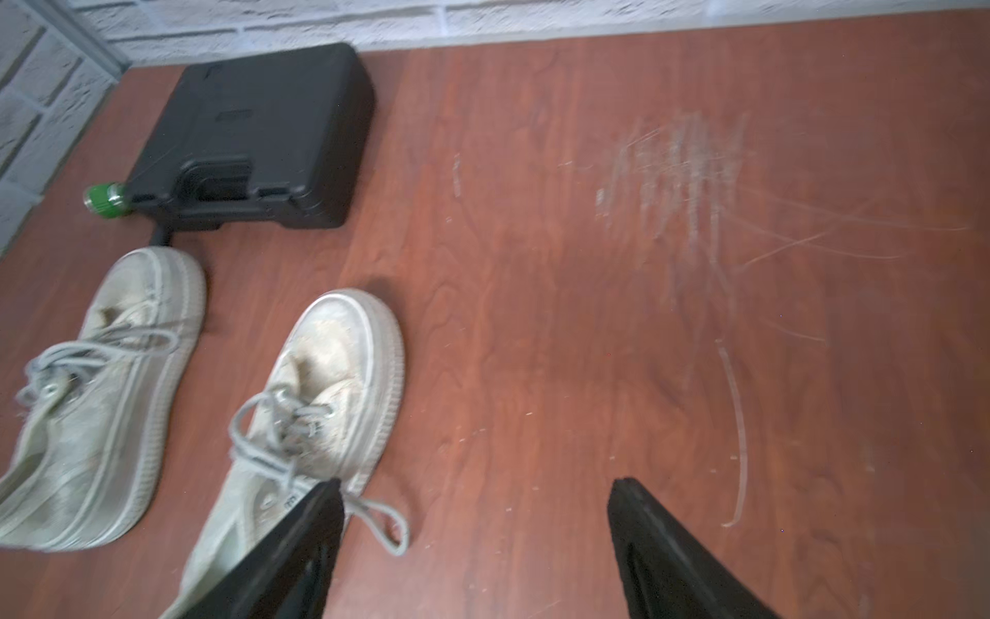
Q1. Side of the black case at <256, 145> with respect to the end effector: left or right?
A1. left

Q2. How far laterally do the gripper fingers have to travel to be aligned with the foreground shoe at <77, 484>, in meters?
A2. left by 0.30

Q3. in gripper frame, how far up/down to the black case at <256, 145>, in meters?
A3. up by 0.07

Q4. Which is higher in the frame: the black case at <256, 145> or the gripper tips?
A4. the black case at <256, 145>

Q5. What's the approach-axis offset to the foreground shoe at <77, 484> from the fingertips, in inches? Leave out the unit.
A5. 4

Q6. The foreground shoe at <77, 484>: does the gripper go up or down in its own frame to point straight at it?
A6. down

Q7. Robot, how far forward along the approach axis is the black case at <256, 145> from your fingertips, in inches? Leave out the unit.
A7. 11

